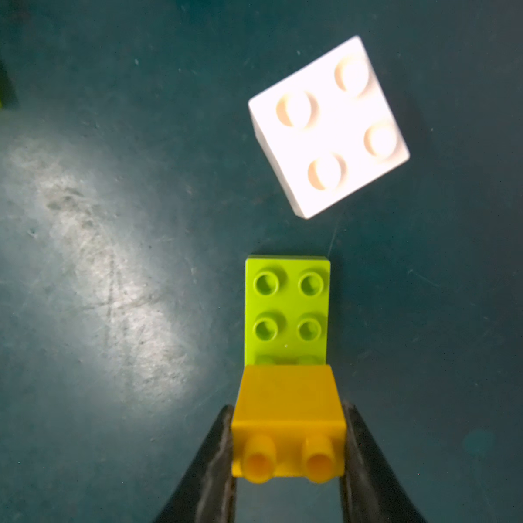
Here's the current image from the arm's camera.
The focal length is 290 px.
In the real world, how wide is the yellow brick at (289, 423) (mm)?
31 millimetres
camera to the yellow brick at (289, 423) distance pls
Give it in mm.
79 millimetres
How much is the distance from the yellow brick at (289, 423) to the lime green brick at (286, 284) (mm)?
44 millimetres
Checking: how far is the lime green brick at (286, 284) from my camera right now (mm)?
109 millimetres
